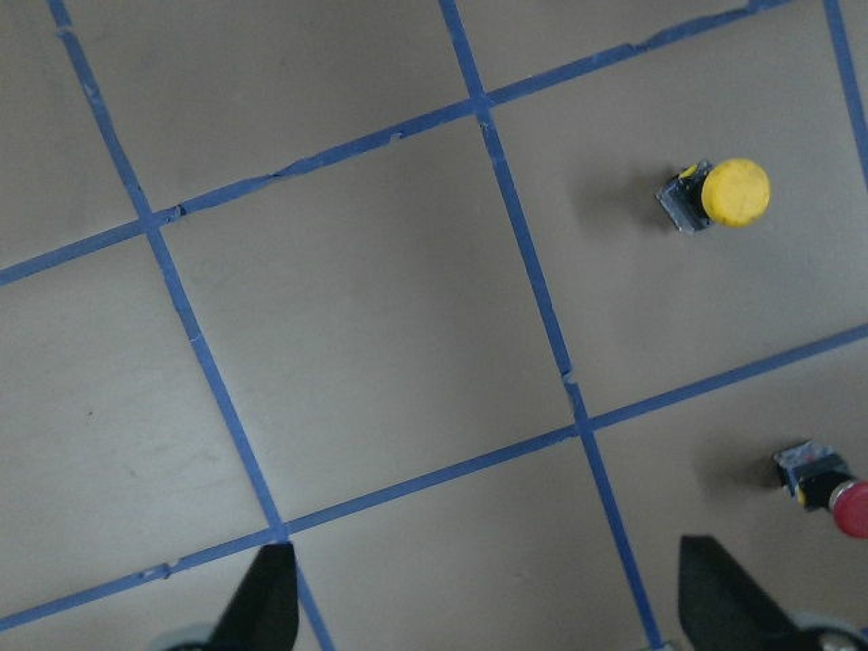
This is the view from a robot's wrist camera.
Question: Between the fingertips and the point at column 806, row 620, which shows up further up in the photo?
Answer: the fingertips

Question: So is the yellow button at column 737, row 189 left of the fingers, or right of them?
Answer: right

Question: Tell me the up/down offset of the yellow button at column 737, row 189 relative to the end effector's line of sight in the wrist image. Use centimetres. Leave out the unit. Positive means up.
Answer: +11

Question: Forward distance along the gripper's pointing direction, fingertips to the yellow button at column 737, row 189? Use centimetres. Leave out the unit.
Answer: 20

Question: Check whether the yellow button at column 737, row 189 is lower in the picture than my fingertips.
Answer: no

